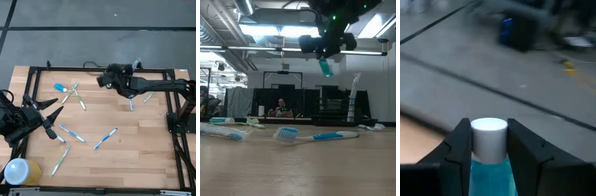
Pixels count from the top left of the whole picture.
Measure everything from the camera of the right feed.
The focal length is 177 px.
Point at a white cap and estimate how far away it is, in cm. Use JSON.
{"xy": [489, 142], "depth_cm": 9.0}
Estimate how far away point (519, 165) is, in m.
0.080
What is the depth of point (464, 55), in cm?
225.9
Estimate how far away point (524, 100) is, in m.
1.830
